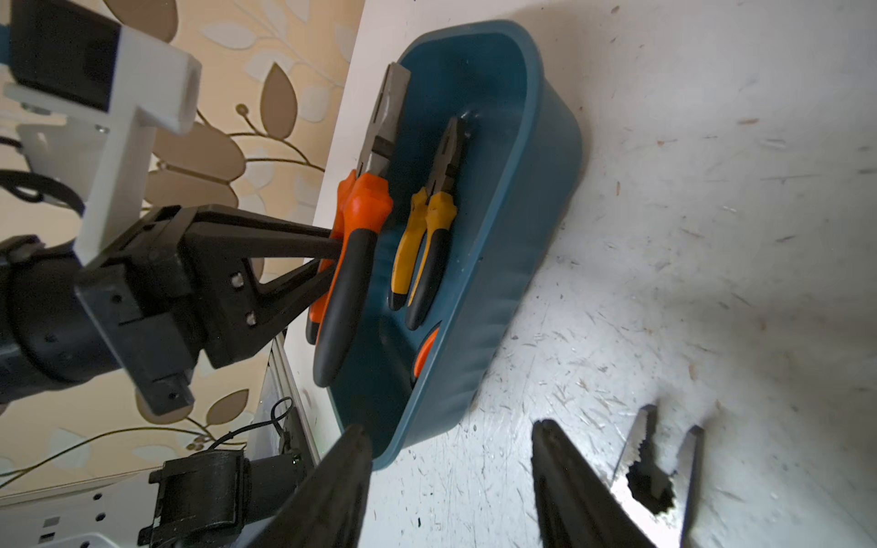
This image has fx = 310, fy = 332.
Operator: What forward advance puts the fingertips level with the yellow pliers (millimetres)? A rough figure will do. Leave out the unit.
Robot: 166
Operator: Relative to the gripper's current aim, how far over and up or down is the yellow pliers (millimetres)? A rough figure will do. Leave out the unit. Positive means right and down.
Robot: (-9, -21)
